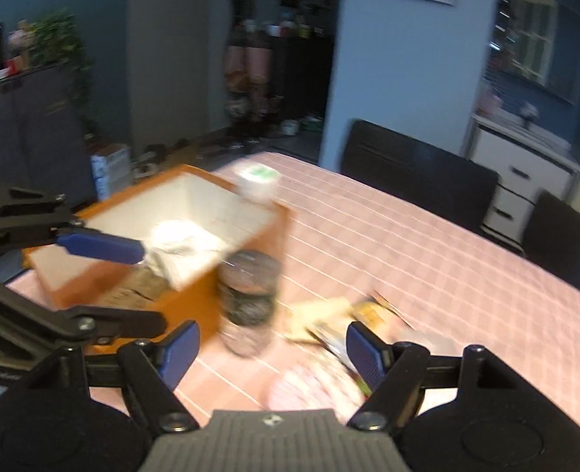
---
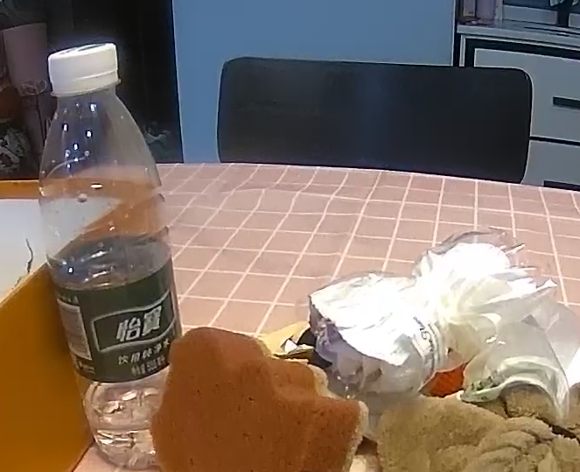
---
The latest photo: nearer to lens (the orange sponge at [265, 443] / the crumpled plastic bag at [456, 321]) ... orange sponge
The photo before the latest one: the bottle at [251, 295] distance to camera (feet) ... 1.0
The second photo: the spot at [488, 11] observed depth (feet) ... 7.3
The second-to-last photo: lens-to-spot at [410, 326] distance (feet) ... 1.4
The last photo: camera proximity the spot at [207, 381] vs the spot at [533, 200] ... spot at [207, 381]
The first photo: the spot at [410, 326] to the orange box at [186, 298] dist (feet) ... 1.0
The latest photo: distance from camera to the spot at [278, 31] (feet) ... 6.7
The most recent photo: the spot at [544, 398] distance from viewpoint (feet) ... 0.9
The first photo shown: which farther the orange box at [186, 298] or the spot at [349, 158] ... spot at [349, 158]
